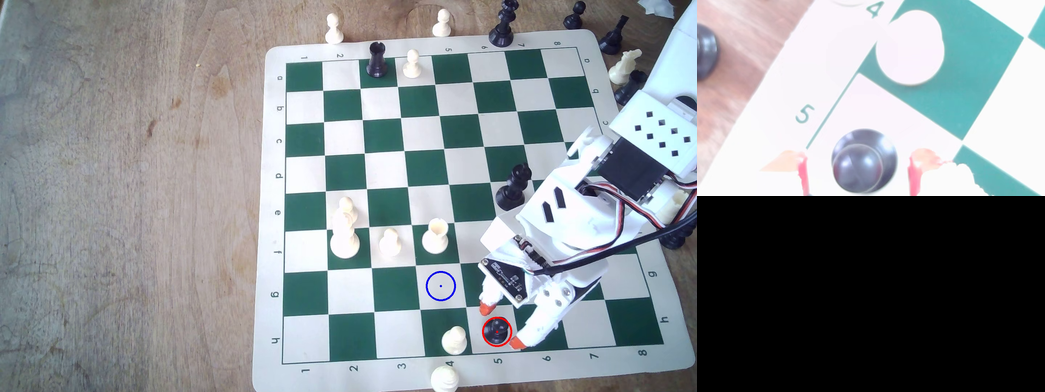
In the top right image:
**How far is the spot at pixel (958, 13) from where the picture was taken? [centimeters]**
Somewhere near 12.6 cm.

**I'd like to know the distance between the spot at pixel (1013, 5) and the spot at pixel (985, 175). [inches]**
Approximately 2.0 in.

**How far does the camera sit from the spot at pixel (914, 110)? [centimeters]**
Roughly 12.5 cm.

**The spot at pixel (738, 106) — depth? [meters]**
Approximately 0.129 m.

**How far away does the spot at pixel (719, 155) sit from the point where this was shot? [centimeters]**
I'd estimate 12.7 cm.

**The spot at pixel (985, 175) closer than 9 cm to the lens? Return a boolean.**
False

